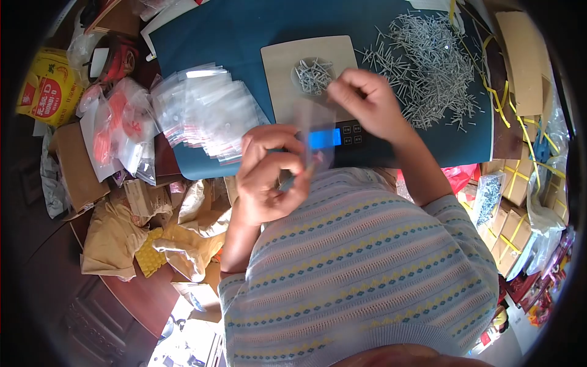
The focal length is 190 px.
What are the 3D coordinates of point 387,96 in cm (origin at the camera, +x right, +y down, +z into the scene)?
(10.6, -9.8, 17.8)

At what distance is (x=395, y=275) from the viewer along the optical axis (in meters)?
0.148

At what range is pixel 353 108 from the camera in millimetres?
191

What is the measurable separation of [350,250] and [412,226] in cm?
7.7

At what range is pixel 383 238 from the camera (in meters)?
0.175

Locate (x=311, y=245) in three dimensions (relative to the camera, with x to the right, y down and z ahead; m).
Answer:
(0.020, 0.069, 0.198)

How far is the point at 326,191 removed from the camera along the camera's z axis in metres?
0.267

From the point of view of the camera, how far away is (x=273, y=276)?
19.1 centimetres

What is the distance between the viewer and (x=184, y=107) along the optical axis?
317mm

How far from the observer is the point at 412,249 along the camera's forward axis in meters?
0.159

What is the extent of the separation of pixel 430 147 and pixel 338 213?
14.66 inches

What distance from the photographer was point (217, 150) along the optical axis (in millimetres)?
354

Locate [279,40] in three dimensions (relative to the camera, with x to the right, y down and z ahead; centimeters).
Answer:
(-2.7, -26.4, 27.5)

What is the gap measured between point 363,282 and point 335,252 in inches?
1.73

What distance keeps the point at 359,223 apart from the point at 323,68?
0.773 ft

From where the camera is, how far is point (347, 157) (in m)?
0.404

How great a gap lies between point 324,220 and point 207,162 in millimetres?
285

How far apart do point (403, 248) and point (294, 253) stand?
120 mm
